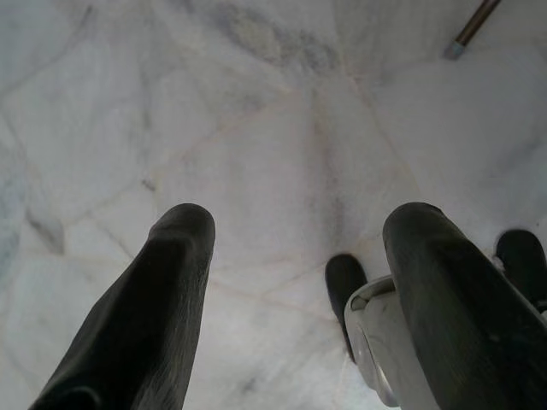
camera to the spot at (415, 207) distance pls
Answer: approximately 0.098 meters
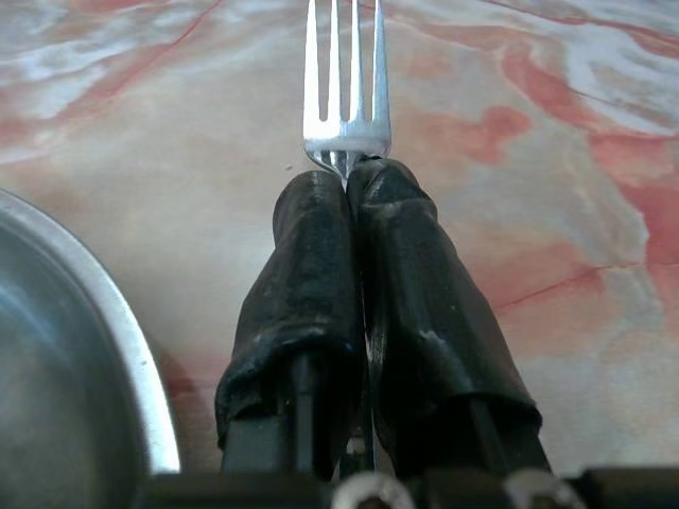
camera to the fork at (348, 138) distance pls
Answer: approximately 0.127 meters
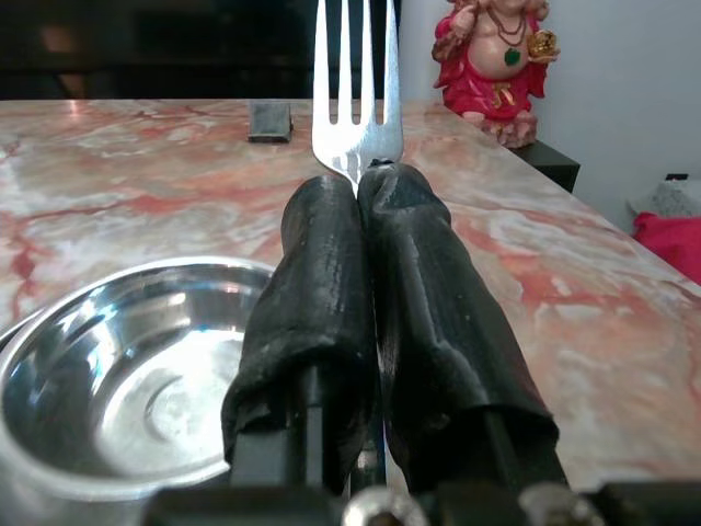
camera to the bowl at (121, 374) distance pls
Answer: approximately 0.232 meters
